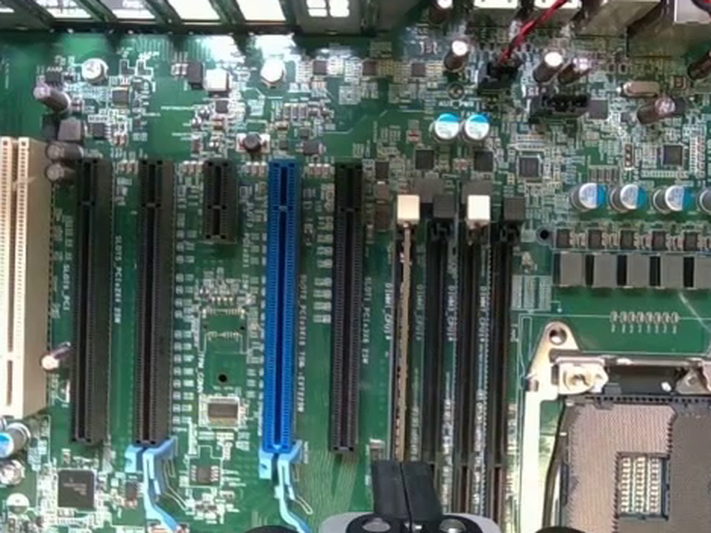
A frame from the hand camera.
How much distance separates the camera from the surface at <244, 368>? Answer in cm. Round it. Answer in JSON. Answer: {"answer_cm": 19}
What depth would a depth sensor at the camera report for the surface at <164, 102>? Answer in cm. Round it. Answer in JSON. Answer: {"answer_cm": 19}
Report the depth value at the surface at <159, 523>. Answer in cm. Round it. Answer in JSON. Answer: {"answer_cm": 20}
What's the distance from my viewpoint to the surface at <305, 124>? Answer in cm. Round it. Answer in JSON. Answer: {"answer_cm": 19}
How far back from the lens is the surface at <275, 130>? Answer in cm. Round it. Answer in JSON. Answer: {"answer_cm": 19}
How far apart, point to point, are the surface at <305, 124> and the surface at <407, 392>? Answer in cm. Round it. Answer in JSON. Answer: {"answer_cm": 9}
